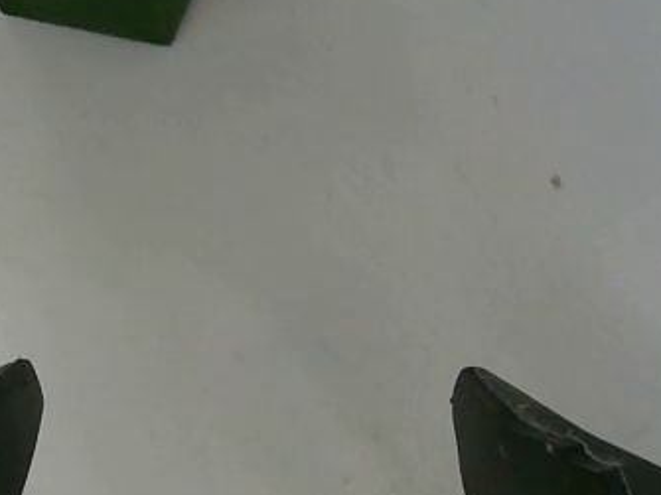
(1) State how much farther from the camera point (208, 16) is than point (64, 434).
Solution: 105 mm.
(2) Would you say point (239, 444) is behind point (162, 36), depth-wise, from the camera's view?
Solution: Nope.
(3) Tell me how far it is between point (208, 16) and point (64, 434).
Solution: 250 mm.
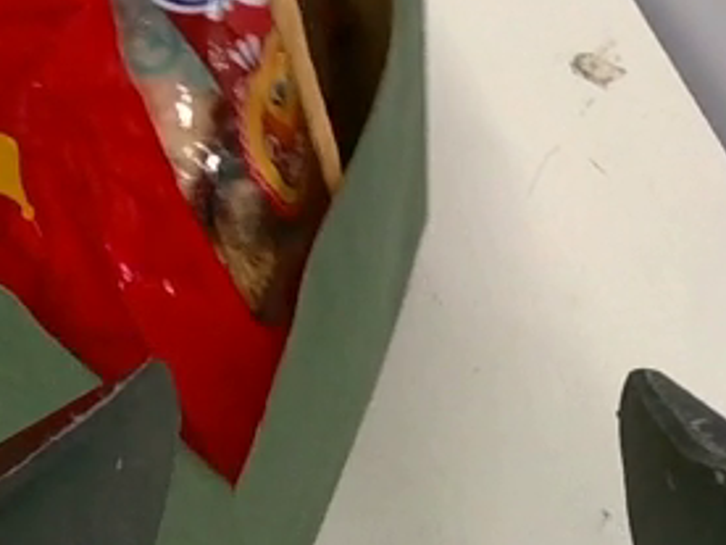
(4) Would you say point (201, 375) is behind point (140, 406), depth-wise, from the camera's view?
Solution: Yep.
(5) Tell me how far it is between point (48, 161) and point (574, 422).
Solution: 338 mm.
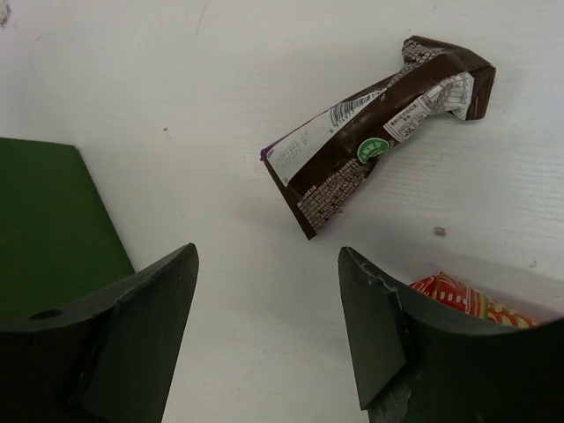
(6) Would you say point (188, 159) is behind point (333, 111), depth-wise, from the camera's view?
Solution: Yep.
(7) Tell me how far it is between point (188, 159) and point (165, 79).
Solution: 65 mm.
